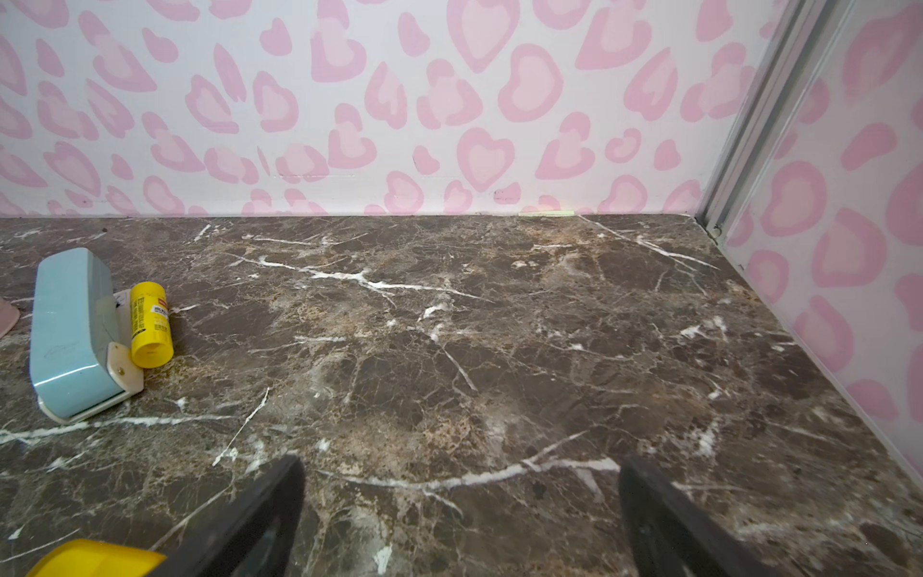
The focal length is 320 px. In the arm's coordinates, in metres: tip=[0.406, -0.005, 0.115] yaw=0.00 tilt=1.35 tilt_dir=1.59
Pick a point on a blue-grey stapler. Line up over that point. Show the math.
Blue-grey stapler: pixel (84, 373)
Where the gripper would land: (474, 574)
Gap right in the picture ≈ -0.260 m
Gap up in the picture ≈ 0.092 m
Picture right, in the arm's axes = (cos(yaw), sin(yaw)) = (cos(0.00), sin(0.00)) = (1.000, 0.000)
Picture up, in the arm's axes = (-sin(yaw), cos(yaw)) = (0.000, 1.000)
Move = gap right · picture right + gap up · picture up = -0.260 · (1.000, 0.000) + 0.092 · (0.000, 1.000) = (-0.260, 0.092) m
Target = tip + move = (0.406, -0.005) + (-0.260, 0.092) = (0.146, 0.087) m
Distance to move = √((-0.260)² + 0.092²) = 0.276 m
Lined up before moving (within 0.02 m)? 0.276 ≥ 0.02, so no
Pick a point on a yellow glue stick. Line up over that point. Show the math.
Yellow glue stick: pixel (152, 343)
Where the gripper would land: (474, 574)
Gap right in the picture ≈ -0.254 m
Gap up in the picture ≈ 0.132 m
Picture right, in the arm's axes = (cos(yaw), sin(yaw)) = (cos(0.00), sin(0.00)) = (1.000, 0.000)
Picture up, in the arm's axes = (-sin(yaw), cos(yaw)) = (0.000, 1.000)
Move = gap right · picture right + gap up · picture up = -0.254 · (1.000, 0.000) + 0.132 · (0.000, 1.000) = (-0.254, 0.132) m
Target = tip + move = (0.406, -0.005) + (-0.254, 0.132) = (0.152, 0.127) m
Distance to move = √((-0.254)² + 0.132²) = 0.286 m
Lined up before moving (within 0.02 m)? 0.286 ≥ 0.02, so no
